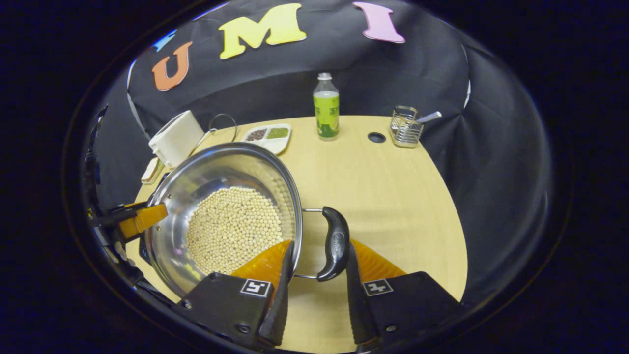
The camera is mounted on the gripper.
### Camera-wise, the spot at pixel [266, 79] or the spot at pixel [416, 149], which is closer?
spot at pixel [416, 149]

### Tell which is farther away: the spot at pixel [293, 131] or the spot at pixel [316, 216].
spot at pixel [293, 131]

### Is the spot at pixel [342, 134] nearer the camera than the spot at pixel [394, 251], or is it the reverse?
spot at pixel [394, 251]

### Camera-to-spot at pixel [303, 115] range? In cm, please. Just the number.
64.1

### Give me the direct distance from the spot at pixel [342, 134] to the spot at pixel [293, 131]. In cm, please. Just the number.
16.1

